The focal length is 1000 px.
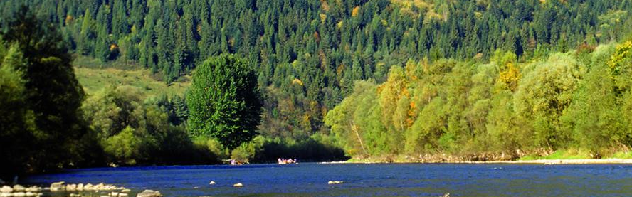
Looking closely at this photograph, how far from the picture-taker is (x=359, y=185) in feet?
219

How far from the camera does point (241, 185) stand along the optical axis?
72013 millimetres

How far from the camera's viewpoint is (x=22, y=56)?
76008 mm

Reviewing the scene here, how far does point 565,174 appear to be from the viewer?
7069 centimetres

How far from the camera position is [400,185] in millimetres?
65534

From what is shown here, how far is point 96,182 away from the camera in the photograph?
77.3 meters
